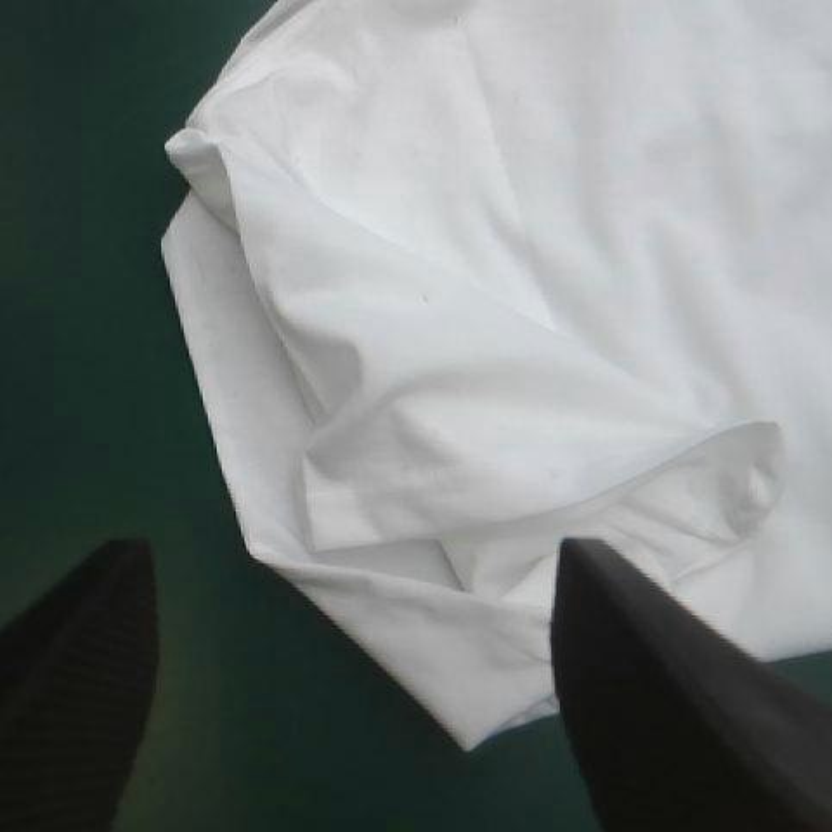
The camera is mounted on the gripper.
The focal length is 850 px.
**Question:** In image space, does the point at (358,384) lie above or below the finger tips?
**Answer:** above

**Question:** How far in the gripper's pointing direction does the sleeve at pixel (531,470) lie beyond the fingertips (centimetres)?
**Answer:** ~13.9 centimetres

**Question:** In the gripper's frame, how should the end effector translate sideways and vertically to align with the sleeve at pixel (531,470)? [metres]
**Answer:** right: 0.056 metres, down: 0.052 metres

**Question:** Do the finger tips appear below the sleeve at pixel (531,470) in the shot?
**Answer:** yes

